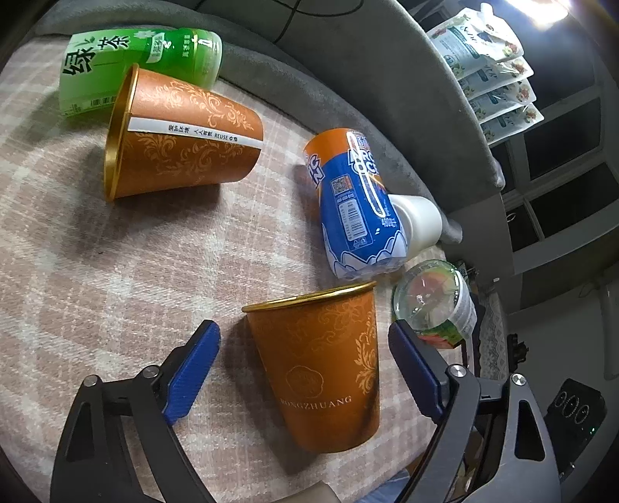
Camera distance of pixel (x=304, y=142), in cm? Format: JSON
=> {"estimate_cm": 24.2}
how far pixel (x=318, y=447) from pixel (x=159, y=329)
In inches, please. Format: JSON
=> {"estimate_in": 3.9}
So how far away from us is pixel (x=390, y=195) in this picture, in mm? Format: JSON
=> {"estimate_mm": 211}
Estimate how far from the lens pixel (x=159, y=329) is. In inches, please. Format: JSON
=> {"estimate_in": 3.9}
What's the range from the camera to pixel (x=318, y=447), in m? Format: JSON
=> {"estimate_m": 0.090}
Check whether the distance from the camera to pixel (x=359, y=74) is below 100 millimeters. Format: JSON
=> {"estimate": false}
